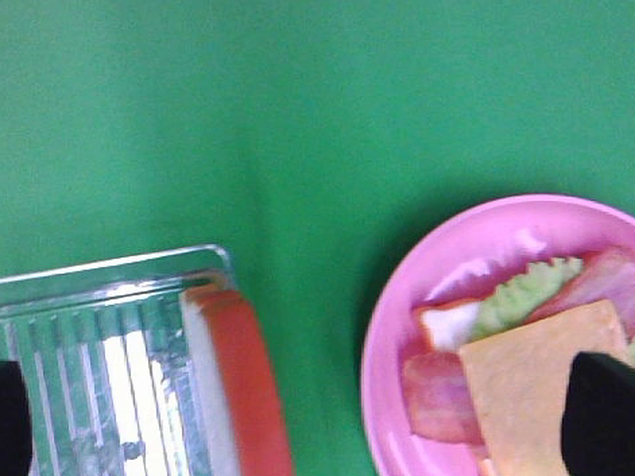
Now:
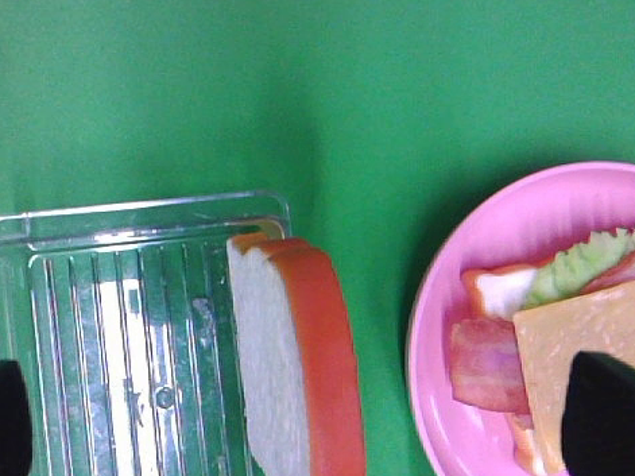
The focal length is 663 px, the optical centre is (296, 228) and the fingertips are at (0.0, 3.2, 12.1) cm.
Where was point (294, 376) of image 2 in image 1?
[226, 423]
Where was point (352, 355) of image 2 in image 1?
[277, 399]
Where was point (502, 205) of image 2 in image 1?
[442, 241]
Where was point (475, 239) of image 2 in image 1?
[420, 275]
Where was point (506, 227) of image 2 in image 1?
[449, 261]
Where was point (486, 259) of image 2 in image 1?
[433, 294]
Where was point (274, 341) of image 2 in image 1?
[211, 390]
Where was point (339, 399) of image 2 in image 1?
[265, 443]
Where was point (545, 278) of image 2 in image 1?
[488, 310]
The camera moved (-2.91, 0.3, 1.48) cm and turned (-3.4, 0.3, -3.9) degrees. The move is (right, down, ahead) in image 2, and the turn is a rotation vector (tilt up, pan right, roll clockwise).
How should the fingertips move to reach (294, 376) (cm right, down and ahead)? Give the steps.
In image 1: (226, 423)
Lens distortion: small
With the camera's turn undone = (226, 423) rotated by (3.4, -0.3, 3.9) degrees = (212, 376)
Disparity in x = 212 - 294 = -82 px
Pixels from centre = 212 - 296 = -84 px
Depth = (focal length * move right - pixels from centre * move ahead) / disparity = (663 * (-2.91) - (-84) * 1.48) / (-82) = (-1929.33 - (-124.32)) / (-82) = -1805.01 / (-82) = 22.0 cm
Right of the camera = (x - centre x) * depth / focal length = (294 - 296) * 22.0 / 663 = -0.1 cm
Down from the camera = (y - centre y) * depth / focal length = (376 - 228) * 22.0 / 663 = 4.9 cm
From the fingertips = (right, down, depth) - fingertips = (-0.1, 4.9, 22.0) - (0.0, 3.2, 12.1) = (-0.1, 1.7, 9.9) cm
Between the fingers? no
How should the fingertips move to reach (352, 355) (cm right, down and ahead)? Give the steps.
In image 1: (277, 399)
Lens distortion: small
With the camera's turn undone = (277, 399) rotated by (3.4, -0.3, 3.9) degrees = (264, 356)
Disparity in x = 264 - 352 = -88 px
Pixels from centre = 264 - 296 = -32 px
Depth = (focal length * move right - pixels from centre * move ahead) / disparity = (663 * (-2.91) - (-32) * 1.48) / (-88) = (-1929.33 - (-47.36)) / (-88) = -1881.97 / (-88) = 21.4 cm
Right of the camera = (x - centre x) * depth / focal length = (352 - 296) * 21.4 / 663 = 1.8 cm
Down from the camera = (y - centre y) * depth / focal length = (355 - 228) * 21.4 / 663 = 4.1 cm
From the fingertips = (right, down, depth) - fingertips = (1.8, 4.1, 21.4) - (0.0, 3.2, 12.1) = (1.8, 0.9, 9.3) cm
Between the fingers? no
